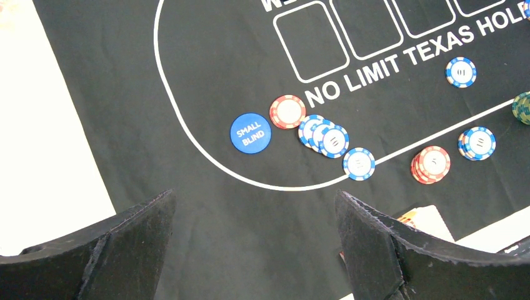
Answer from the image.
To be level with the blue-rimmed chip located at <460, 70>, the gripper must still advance 22.5 centimeters.
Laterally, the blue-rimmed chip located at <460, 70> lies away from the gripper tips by 25.6 centimeters right.
